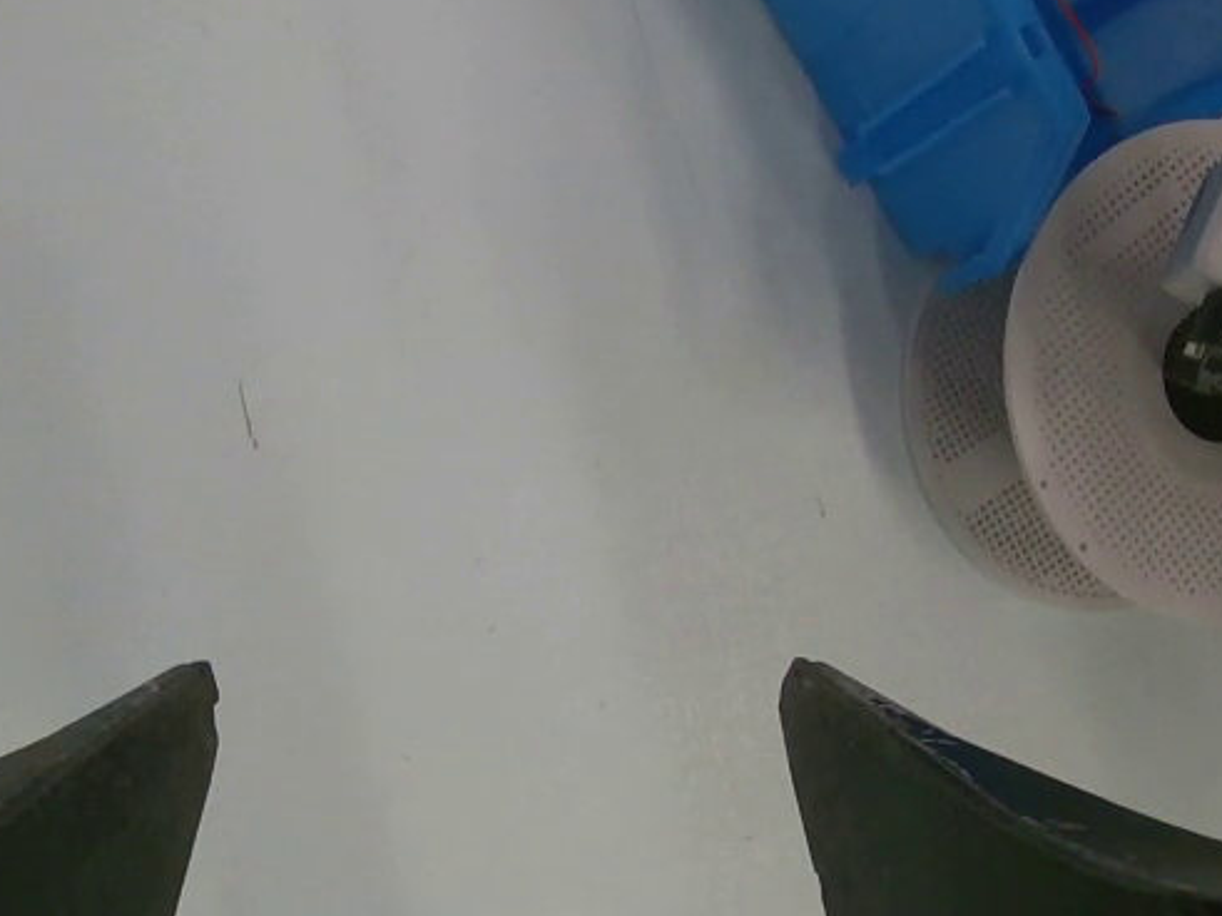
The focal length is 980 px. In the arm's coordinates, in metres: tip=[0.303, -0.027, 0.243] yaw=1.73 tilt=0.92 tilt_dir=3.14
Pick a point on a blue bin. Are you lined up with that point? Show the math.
Blue bin: pixel (951, 65)
Spot straight below the gripper: (383, 624)
Gap right in the image ≈ 0.193 m
Gap up in the image ≈ 0.196 m
Image right, in the arm's axes = (cos(yaw), sin(yaw)) = (cos(1.73), sin(1.73)) = (-0.159, 0.987)
Image up, in the arm's axes = (-sin(yaw), cos(yaw)) = (-0.987, -0.159)
Move = gap right × image right + gap up × image up = 0.193 × (-0.159, 0.987) + 0.196 × (-0.987, -0.159) = (-0.224, 0.159) m
Goal = tip + move = (0.303, -0.027) + (-0.224, 0.159) = (0.079, 0.132) m
Distance to move = √((-0.224)² + 0.159²) = 0.275 m
Lined up (within 0.02 m)? 0.275 ≥ 0.02, so no
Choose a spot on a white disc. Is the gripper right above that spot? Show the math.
White disc: pixel (1183, 521)
Spot straight below the gripper: (383, 624)
Gap right in the image ≈ 0.306 m
Gap up in the image ≈ 0.038 m
Image right, in the arm's axes = (cos(yaw), sin(yaw)) = (cos(1.73), sin(1.73)) = (-0.159, 0.987)
Image up, in the arm's axes = (-sin(yaw), cos(yaw)) = (-0.987, -0.159)
Move = gap right × image right + gap up × image up = 0.306 × (-0.159, 0.987) + 0.038 × (-0.987, -0.159) = (-0.086, 0.296) m
Goal = tip + move = (0.303, -0.027) + (-0.086, 0.296) = (0.217, 0.269) m
Distance to move = √((-0.086)² + 0.296²) = 0.308 m
Lined up (within 0.02 m)? 0.308 ≥ 0.02, so no
